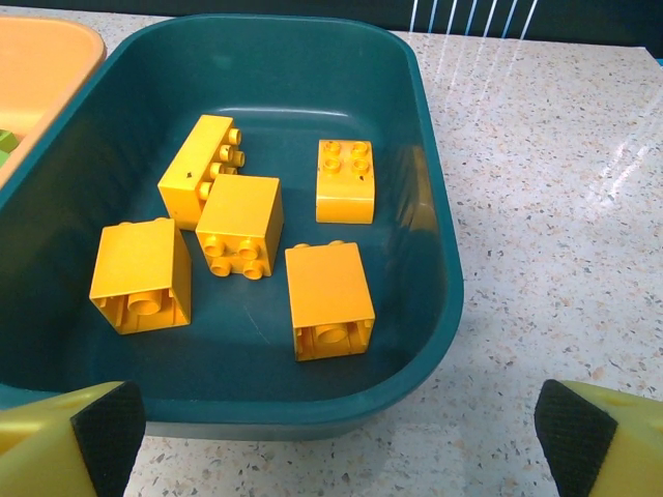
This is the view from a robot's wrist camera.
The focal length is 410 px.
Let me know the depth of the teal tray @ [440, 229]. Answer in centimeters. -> 14.4 cm
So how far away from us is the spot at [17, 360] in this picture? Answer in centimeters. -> 14.7 cm
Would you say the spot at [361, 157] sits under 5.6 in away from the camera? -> no
